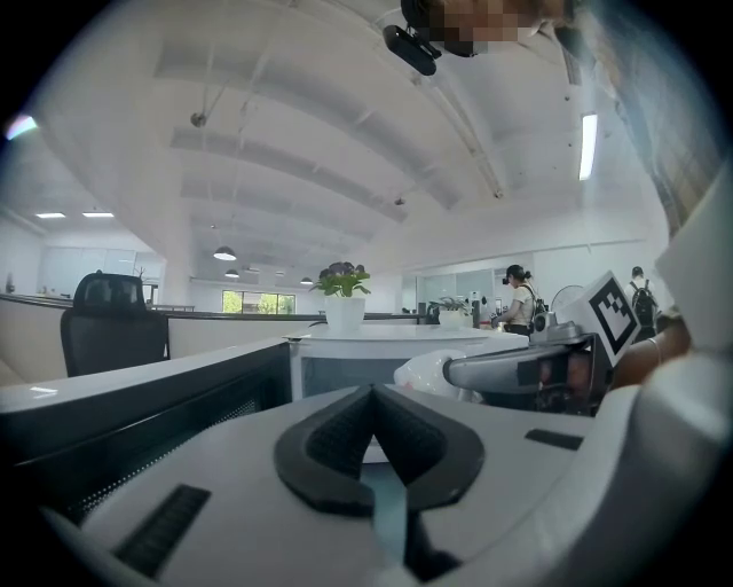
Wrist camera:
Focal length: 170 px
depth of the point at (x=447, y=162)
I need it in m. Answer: Maybe 2.36 m.
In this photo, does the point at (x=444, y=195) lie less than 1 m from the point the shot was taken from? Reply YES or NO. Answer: NO
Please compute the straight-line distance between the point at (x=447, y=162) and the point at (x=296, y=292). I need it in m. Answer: 5.58 m or so.
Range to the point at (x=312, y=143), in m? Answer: Looks like 2.20 m.
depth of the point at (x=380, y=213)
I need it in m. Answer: Maybe 4.19 m.
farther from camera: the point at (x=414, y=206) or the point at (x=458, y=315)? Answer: Farther: the point at (x=414, y=206)
